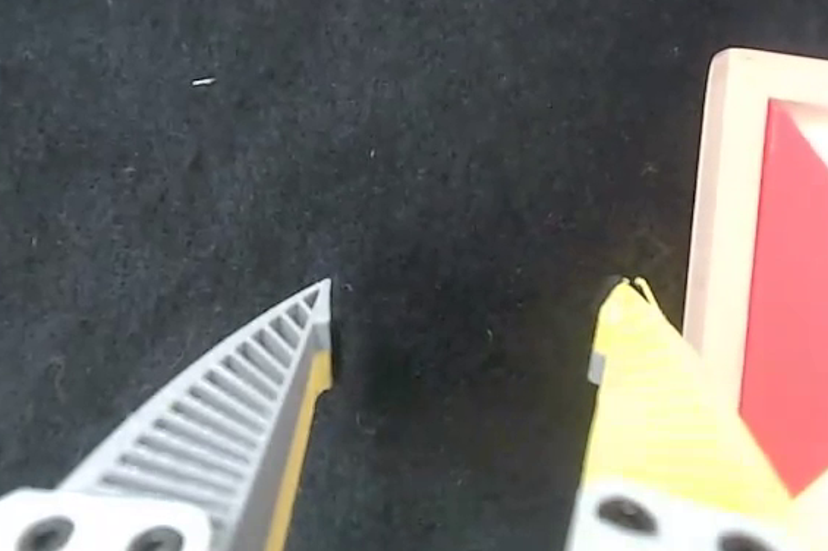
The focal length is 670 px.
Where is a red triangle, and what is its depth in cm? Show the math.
Position in the image: (800, 370)
Edge pixels: (798, 131), (798, 491)
Size in the image = 491 − 131 = 360 px
Physical size ≈ 7.7 cm
Depth = focal length × physical size ÷ size in the image = 670 × 7.7 ÷ 360 = 14.3 cm
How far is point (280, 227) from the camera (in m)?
0.146
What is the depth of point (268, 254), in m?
0.146
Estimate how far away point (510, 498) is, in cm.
14.5
